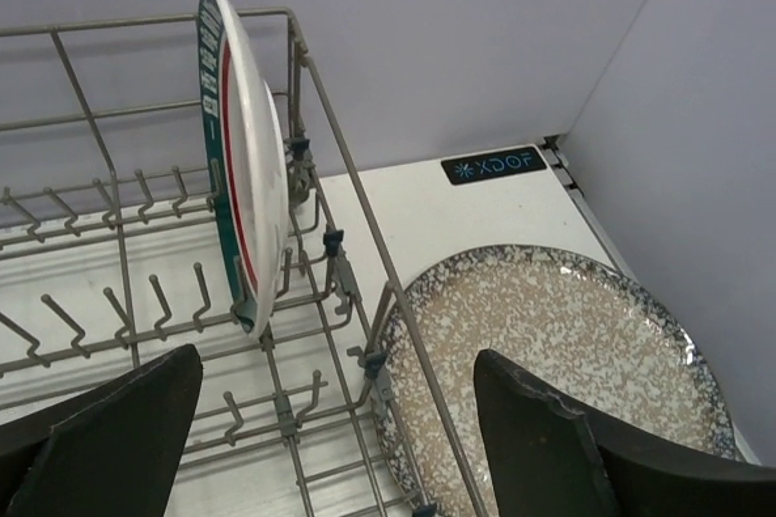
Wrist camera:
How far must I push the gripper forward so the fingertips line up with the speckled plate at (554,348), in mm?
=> 157 mm more.
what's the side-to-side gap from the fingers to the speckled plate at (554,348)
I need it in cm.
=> Around 16.7 cm right.
